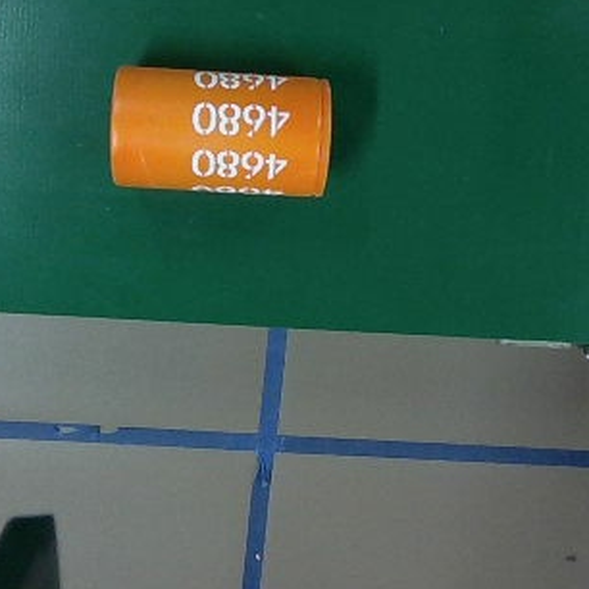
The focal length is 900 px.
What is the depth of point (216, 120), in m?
0.319
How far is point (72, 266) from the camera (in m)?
0.372
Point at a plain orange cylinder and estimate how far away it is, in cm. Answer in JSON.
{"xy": [226, 131], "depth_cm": 31.9}
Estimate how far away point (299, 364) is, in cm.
46.3
